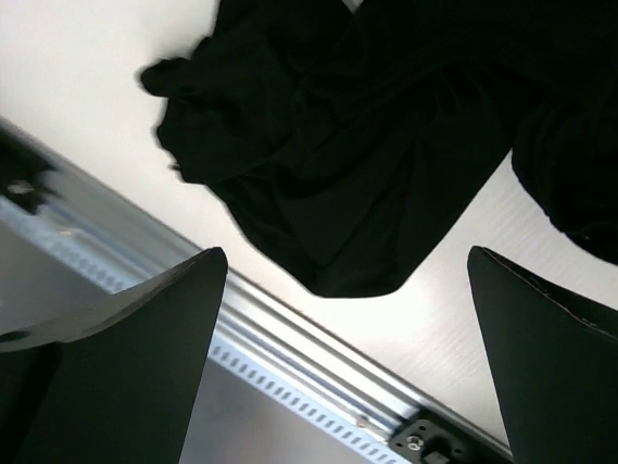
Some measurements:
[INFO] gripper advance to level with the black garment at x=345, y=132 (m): 0.10
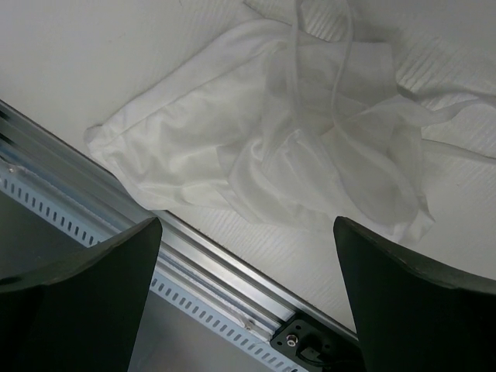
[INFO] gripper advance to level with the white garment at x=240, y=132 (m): 0.13
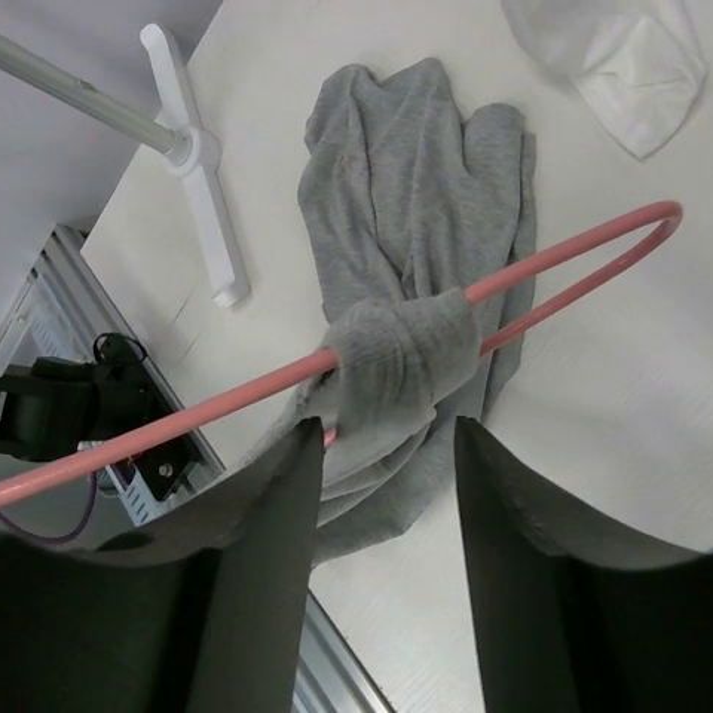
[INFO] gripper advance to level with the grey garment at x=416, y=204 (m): 0.31
